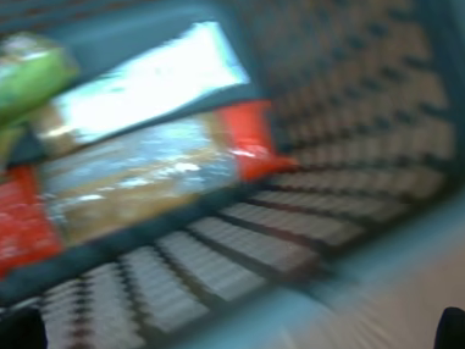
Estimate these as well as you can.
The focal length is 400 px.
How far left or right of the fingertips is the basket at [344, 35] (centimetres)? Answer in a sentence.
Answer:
For the fingers to line up with the basket, the hand should shift 8.9 centimeters right.
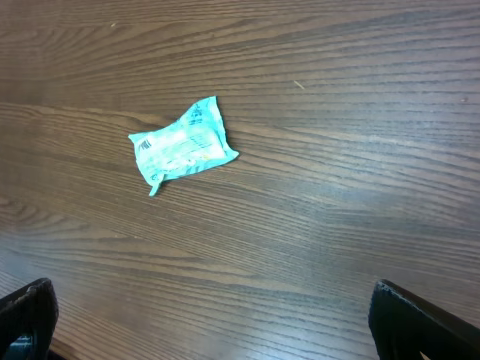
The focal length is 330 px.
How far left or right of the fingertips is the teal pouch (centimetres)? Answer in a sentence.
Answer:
For the fingers to line up with the teal pouch, the hand should shift 3.7 centimeters left.
